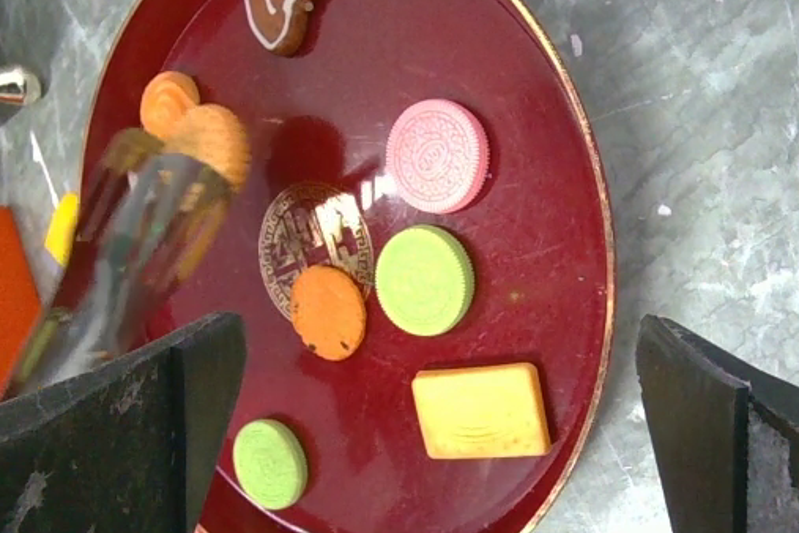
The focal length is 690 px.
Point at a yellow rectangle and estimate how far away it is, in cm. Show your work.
Pixel: (479, 404)
Edges: (477, 368), (484, 457)
Size in the image = sqrt((484 - 477)^2 + (457 - 368)^2) = 89 px
Actual size ≈ 3.6 cm
Distance from the camera = focal length * actual size / size in the image = 690 * 3.6 / 89 = 27.9 cm
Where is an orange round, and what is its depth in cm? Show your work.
Pixel: (327, 294)
Edges: (327, 267), (327, 358)
Size in the image = 358 - 267 = 91 px
Actual size ≈ 4.1 cm
Distance from the camera = focal length * actual size / size in the image = 690 * 4.1 / 91 = 31.1 cm
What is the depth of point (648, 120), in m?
0.237
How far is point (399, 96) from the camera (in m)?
0.285
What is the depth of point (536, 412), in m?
0.256
